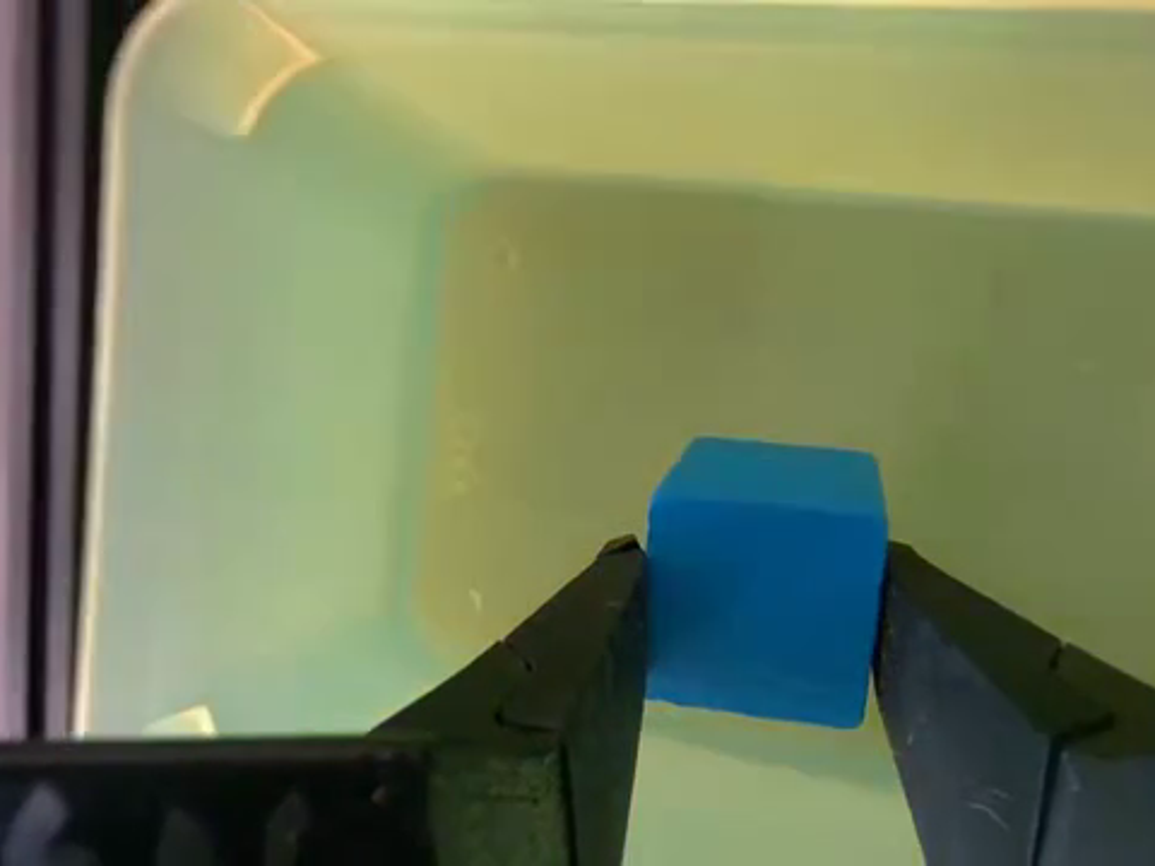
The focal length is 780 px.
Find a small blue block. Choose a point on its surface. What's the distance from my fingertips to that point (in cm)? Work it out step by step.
Where the fingertips would meet: at (760, 576), depth: about 11.0 cm
Small blue block: at (768, 525), depth: about 9.2 cm
Ahead = object depth - fingertip depth = 9.2 - 11.0 = -1.8 cm
Right of the fingertips: about -0.1 cm
Down from the fingertips: about -0.9 cm
Distance = sqrt(ahead^2 + right^2 + down^2) = sqrt((-1.8)^2 + (-0.1)^2 + (-0.9)^2) = 2.0 cm
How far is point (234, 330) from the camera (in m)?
0.125
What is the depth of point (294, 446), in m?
0.139
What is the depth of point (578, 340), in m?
0.161
